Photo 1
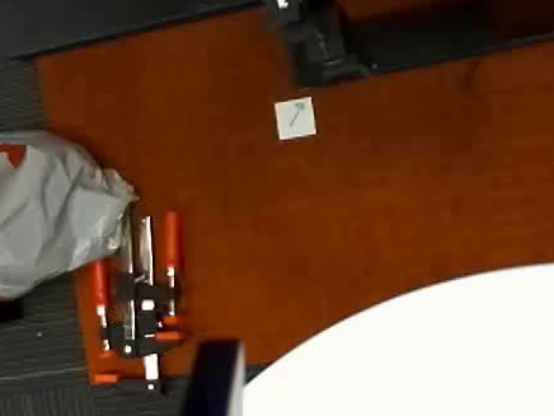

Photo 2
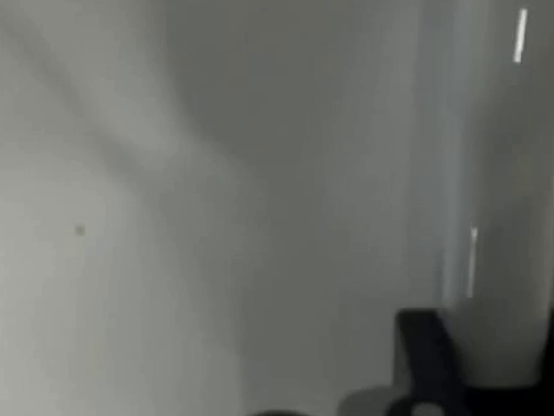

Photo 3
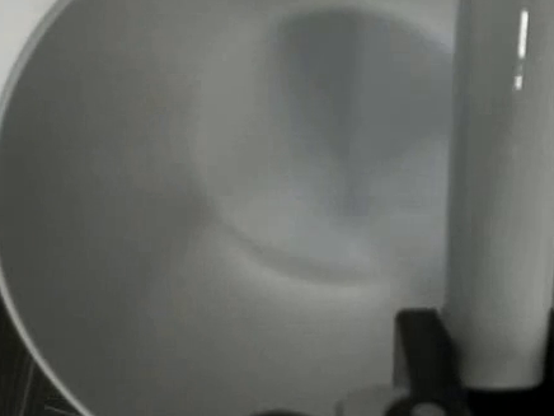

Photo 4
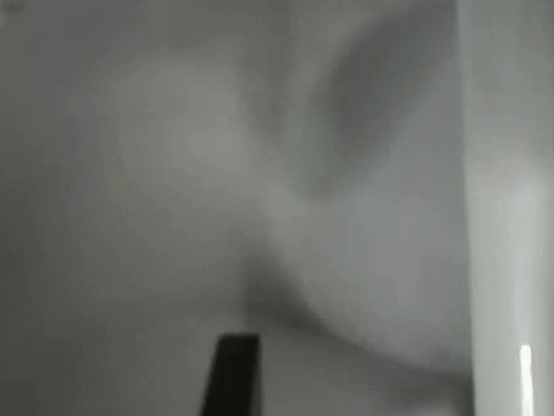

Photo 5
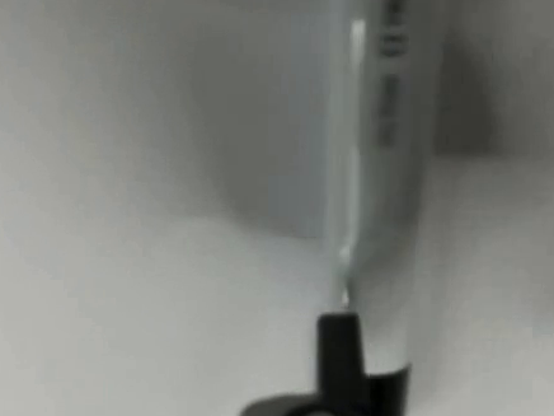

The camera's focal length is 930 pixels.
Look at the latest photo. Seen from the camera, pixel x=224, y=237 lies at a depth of 0.2 m.
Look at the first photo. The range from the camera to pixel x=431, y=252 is 1.2 m.
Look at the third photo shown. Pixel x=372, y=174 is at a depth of 0.3 m.
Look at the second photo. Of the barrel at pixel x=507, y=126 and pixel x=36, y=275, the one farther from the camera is pixel x=36, y=275.
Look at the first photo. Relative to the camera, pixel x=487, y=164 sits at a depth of 1.2 m.
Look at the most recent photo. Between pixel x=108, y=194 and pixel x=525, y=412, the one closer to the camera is pixel x=108, y=194.
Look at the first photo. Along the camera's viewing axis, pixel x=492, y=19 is 1.1 m out.
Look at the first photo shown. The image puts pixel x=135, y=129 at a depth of 1.4 m.
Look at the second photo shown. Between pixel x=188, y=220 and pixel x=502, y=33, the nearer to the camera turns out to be pixel x=502, y=33.
